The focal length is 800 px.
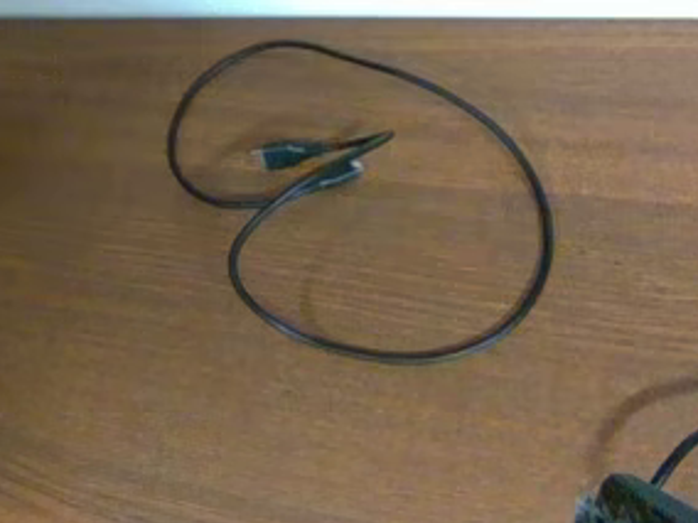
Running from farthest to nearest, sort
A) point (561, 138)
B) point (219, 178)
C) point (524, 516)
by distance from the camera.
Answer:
point (219, 178), point (561, 138), point (524, 516)

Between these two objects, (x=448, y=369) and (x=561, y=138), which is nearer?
(x=448, y=369)

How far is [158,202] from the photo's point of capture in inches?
23.91

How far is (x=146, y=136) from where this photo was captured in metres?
0.636

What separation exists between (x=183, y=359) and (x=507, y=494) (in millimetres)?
225

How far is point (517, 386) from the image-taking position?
507 mm

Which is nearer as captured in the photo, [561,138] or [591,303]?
[591,303]

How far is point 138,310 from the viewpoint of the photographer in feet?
1.873

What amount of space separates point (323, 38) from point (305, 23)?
2.3 centimetres

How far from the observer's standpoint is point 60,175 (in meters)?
0.637

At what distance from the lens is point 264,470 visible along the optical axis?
0.509 metres

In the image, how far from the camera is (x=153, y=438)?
0.529 metres

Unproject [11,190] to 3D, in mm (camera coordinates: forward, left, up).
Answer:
(639, 285, 60)

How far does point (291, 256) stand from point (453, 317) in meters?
0.120

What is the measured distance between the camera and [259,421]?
1.715 feet

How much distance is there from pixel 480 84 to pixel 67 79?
1.165ft

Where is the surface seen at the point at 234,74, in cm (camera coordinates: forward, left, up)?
(64.6, 9.5, 15.4)

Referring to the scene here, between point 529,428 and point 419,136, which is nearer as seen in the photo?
point 529,428

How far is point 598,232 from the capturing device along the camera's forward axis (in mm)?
539

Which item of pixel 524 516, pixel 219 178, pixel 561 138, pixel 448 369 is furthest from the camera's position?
pixel 219 178

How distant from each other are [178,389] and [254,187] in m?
0.161

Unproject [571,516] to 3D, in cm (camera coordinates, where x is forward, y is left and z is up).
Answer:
(47.3, -12.1, -14.1)

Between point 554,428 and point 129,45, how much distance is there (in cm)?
46.6
